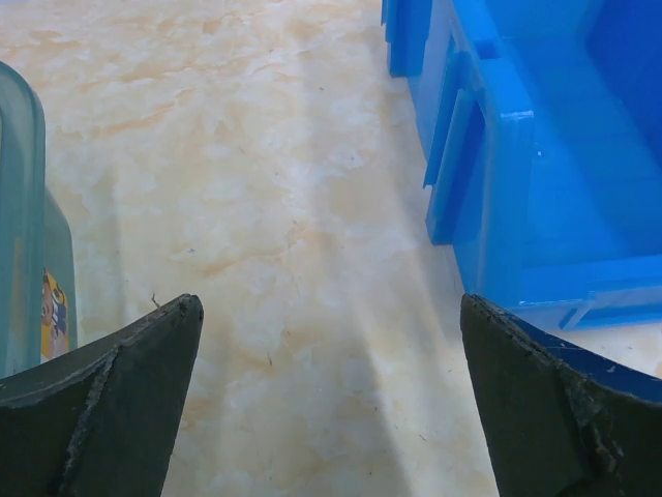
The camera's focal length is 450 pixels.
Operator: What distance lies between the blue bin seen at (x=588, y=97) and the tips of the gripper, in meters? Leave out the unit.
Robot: 0.241
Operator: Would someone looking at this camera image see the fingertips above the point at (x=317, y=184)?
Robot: no
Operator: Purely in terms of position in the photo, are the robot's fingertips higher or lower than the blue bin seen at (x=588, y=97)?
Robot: lower
